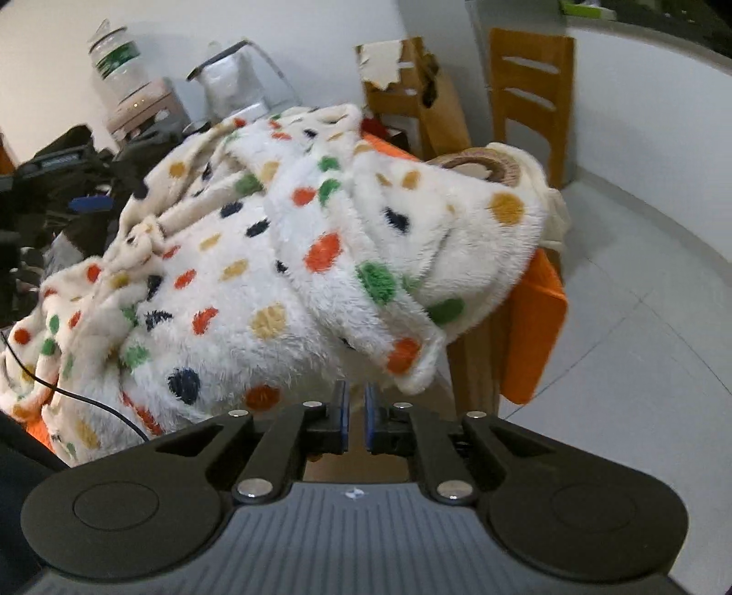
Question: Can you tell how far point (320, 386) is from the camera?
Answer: ~12.1 in

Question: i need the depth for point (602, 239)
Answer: ~47.1 in

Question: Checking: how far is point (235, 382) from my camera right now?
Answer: ~11.5 in

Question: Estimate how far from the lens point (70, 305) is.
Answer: ~17.1 in

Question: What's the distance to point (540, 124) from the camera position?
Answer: ~31.6 in

